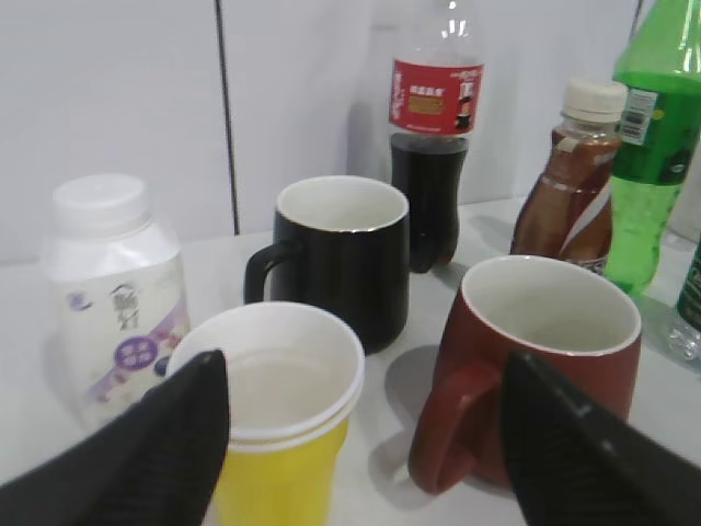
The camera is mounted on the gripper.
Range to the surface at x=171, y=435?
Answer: 8.5cm
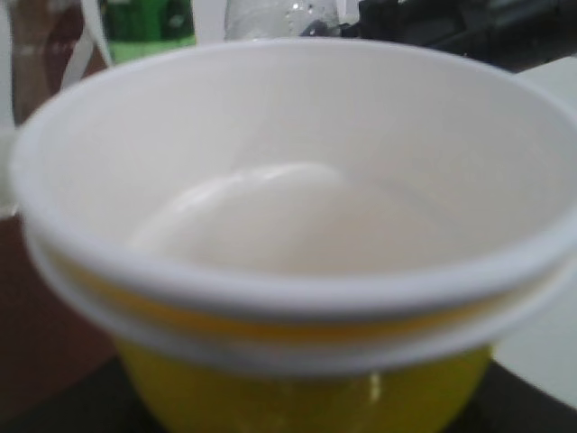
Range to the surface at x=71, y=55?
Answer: 22.4cm
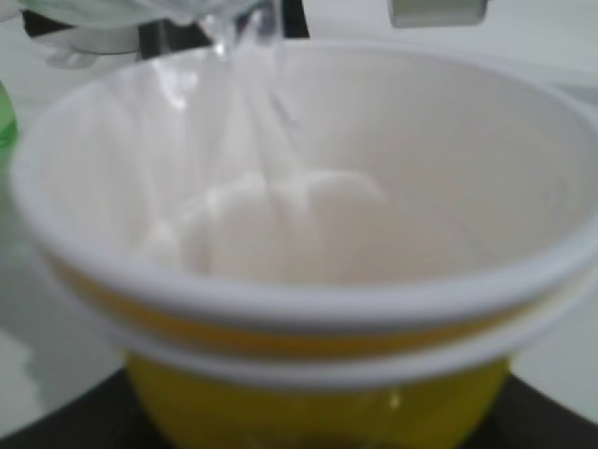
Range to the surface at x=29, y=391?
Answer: 14.8cm
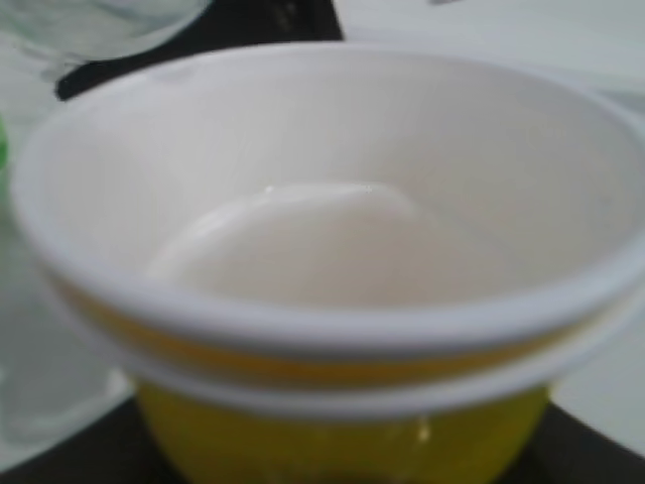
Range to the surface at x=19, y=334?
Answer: 17.8cm
